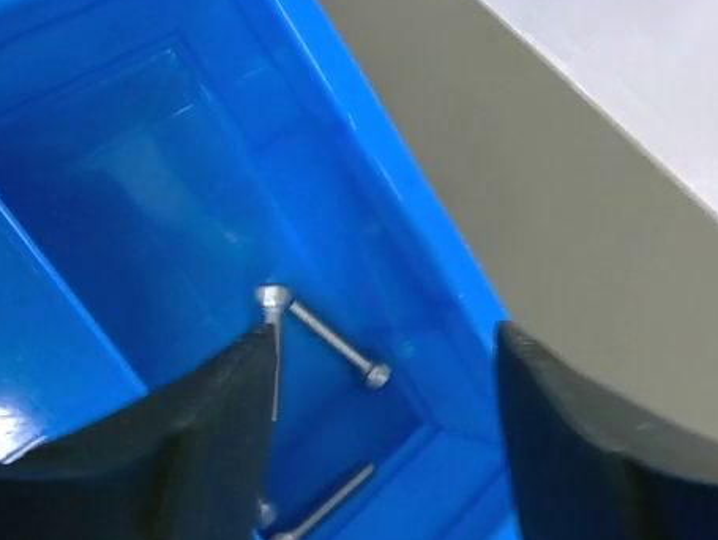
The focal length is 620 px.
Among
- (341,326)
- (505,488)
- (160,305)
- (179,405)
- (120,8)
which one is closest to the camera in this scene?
(179,405)

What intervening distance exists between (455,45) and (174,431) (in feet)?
0.834

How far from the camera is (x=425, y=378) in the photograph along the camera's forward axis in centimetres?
22.6

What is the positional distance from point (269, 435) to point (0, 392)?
110mm

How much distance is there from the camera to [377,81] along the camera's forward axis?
10.66 inches

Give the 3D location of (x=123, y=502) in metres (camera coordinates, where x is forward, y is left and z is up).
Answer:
(0.065, 0.024, -0.024)

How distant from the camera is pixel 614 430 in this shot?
0.082 metres

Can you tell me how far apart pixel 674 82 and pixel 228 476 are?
296 mm

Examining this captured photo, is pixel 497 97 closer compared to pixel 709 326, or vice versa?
pixel 497 97

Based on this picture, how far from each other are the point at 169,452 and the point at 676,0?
0.282 metres

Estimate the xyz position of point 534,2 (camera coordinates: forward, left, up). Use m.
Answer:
(0.297, -0.086, 0.132)

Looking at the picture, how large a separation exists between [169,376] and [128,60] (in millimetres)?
109

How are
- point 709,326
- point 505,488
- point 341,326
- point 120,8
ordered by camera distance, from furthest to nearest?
point 709,326 > point 341,326 > point 505,488 > point 120,8

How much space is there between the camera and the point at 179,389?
102 millimetres

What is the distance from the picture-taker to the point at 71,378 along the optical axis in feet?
0.674

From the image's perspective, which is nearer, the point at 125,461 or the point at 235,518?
the point at 125,461

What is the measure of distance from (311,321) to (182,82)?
0.100 m

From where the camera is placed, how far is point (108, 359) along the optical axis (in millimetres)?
210

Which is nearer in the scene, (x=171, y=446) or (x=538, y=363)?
(x=171, y=446)

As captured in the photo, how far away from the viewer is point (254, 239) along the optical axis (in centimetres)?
23.5

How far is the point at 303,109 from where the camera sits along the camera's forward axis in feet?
0.597

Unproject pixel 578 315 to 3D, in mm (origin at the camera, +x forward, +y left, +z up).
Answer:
(308, -111, -23)

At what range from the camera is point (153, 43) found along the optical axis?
0.205 m
